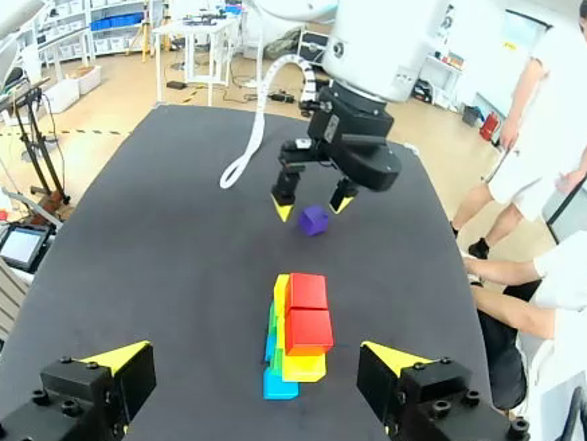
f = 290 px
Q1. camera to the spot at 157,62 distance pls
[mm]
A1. ~1835mm.

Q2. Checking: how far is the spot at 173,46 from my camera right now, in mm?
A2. ~3005mm.

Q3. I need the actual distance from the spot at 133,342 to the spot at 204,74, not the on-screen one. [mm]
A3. ~2939mm.

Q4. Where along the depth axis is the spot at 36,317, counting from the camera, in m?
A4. ~0.234m.

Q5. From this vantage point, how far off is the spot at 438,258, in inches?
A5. ~17.2in.

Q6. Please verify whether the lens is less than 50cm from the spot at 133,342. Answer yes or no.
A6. Yes.

